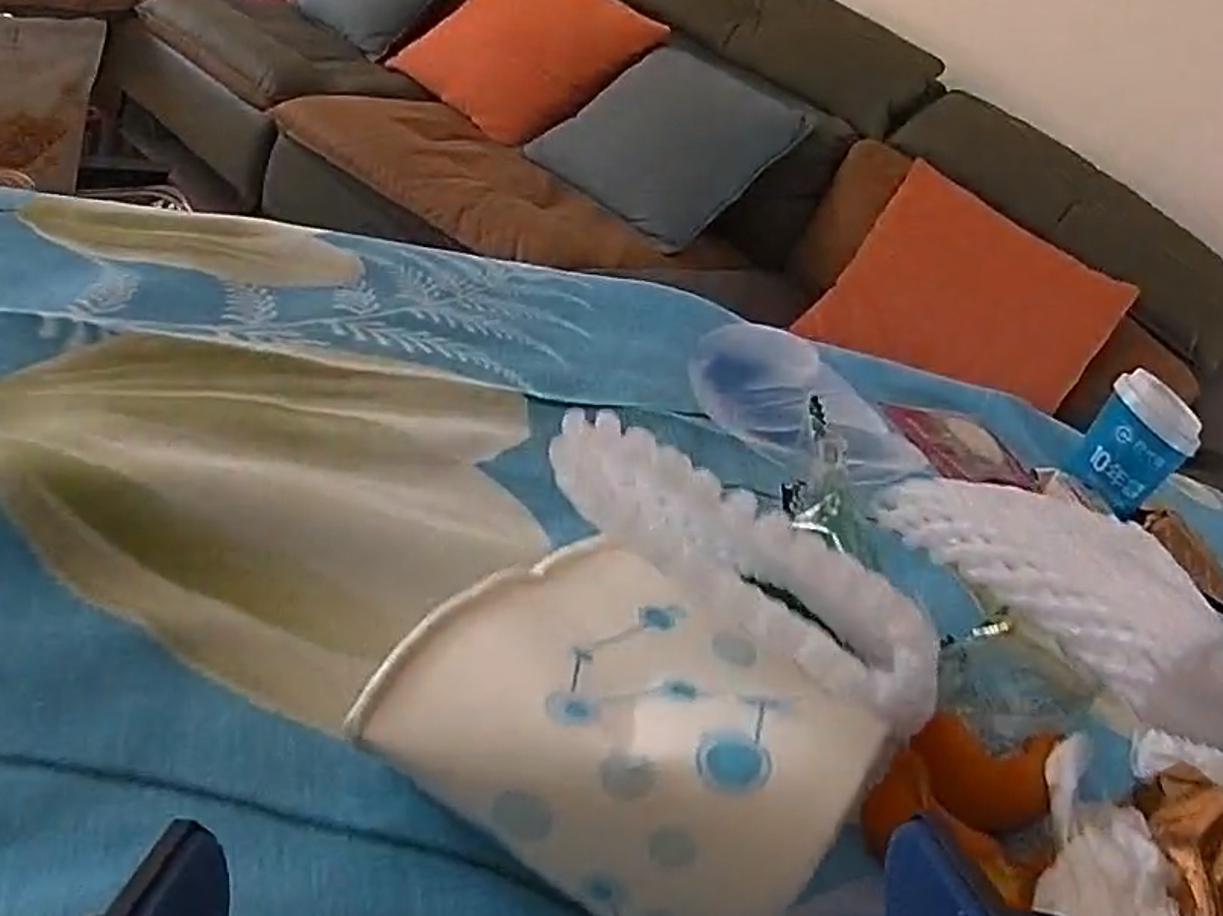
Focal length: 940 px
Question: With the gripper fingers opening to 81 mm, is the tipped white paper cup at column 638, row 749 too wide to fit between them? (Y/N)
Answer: N

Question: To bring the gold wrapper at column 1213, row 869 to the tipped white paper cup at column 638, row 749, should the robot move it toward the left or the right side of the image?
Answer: left

